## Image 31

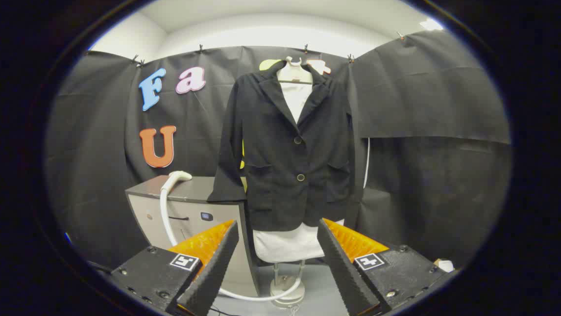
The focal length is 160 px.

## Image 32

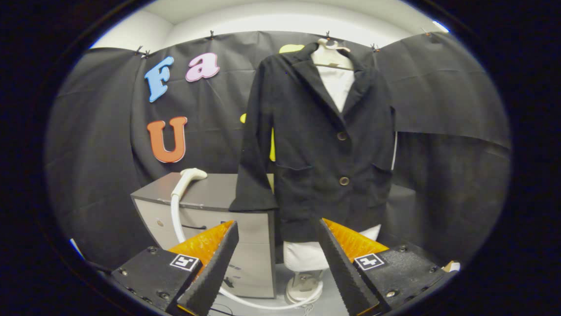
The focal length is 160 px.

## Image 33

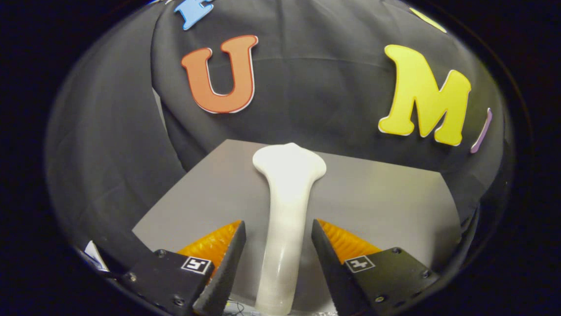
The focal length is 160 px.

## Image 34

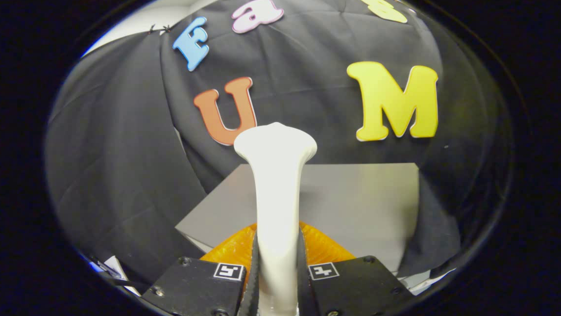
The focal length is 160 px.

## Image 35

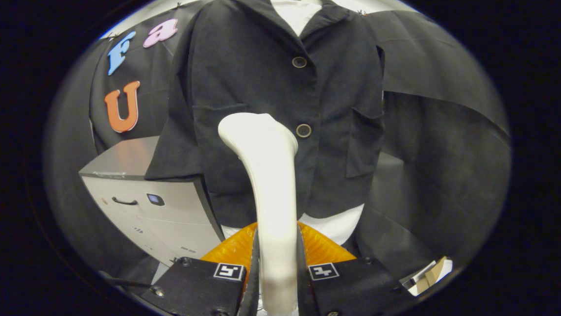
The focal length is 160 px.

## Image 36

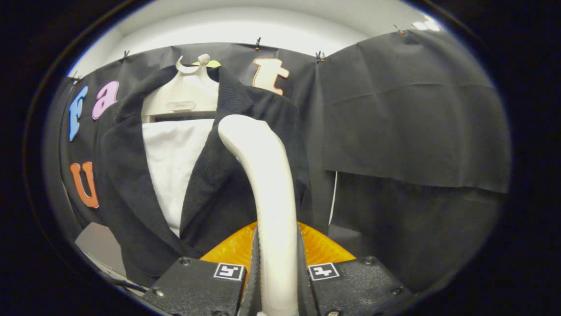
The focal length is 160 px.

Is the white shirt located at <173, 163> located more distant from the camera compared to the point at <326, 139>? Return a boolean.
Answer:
False
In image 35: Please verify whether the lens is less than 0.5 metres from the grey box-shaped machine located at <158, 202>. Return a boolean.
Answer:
True
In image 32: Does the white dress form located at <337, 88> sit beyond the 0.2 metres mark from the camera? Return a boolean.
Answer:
True
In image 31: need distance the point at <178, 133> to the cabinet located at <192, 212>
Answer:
Approx. 0.584 metres.
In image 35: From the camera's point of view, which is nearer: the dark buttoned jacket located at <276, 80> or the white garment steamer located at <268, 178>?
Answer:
The white garment steamer.
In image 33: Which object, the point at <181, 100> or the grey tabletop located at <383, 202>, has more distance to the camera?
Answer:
The point at <181, 100>.
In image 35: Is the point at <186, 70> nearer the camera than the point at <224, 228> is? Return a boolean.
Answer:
True
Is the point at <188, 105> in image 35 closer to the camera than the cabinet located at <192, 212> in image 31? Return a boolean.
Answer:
True
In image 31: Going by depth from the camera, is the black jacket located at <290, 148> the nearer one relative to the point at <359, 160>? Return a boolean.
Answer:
True
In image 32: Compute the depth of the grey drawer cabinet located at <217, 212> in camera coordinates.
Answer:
Approx. 0.356 metres.
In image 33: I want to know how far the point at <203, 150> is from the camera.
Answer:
Approx. 0.512 metres.
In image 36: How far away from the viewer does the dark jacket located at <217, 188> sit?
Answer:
Approx. 0.176 metres.
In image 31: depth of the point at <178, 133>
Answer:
Approx. 0.764 metres.
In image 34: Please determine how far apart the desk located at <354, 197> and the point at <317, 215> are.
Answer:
Approx. 0.070 metres.
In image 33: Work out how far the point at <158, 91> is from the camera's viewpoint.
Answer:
Approx. 0.381 metres.
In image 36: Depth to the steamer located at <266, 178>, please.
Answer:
Approx. 0.117 metres.
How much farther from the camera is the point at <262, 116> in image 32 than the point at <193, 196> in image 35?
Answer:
0.128 metres.
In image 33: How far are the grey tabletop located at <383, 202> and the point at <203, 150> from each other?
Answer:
Approx. 0.543 metres.
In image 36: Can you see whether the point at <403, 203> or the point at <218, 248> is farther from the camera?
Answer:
The point at <403, 203>.
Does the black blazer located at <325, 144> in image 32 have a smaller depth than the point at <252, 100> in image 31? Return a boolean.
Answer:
True
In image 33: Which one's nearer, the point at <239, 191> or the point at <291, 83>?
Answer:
The point at <239, 191>.
